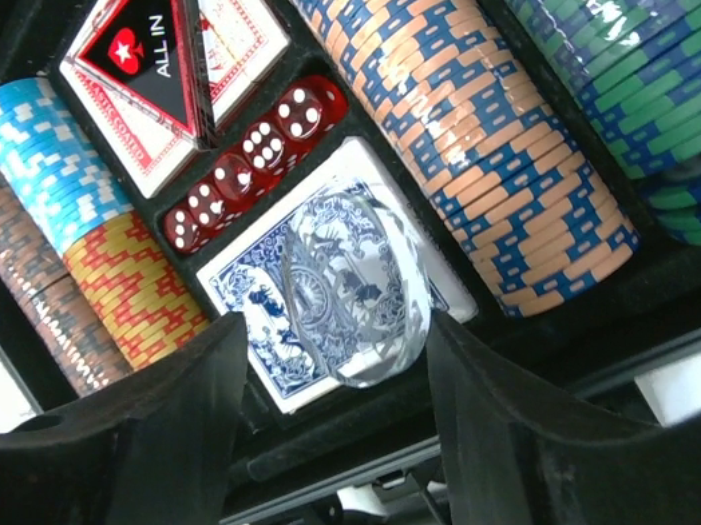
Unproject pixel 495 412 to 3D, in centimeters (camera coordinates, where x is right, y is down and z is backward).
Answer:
(2.2, 2.2, -7.8)

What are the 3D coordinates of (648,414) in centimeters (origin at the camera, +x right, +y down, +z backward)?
(7.3, 3.7, -12.7)

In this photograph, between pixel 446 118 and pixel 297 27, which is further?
pixel 297 27

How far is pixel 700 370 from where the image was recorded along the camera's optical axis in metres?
0.157

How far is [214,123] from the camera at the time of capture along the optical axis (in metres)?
0.183

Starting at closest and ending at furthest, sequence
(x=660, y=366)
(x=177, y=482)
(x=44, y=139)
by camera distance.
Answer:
(x=177, y=482) < (x=660, y=366) < (x=44, y=139)

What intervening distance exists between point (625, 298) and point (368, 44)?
87mm

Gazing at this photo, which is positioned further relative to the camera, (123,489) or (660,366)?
(660,366)

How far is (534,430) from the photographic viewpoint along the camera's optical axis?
0.064 metres

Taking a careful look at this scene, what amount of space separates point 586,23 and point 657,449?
0.096 meters

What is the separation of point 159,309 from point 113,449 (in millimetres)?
144

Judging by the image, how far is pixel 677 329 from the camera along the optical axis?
0.113 meters

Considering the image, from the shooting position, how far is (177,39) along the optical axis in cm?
17.1

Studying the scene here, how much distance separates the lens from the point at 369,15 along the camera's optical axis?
0.413 feet

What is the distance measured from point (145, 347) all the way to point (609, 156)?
173mm

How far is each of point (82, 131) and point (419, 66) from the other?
0.156 metres

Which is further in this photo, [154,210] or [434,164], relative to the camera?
[154,210]

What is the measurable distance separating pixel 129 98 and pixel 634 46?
0.533 feet

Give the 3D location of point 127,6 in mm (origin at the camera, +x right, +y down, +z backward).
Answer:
(-76, -87, -176)

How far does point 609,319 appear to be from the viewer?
128 mm

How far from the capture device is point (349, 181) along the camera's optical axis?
16.3 centimetres

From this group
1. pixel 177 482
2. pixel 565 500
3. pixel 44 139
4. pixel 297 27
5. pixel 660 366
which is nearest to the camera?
pixel 565 500

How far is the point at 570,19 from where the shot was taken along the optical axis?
109mm
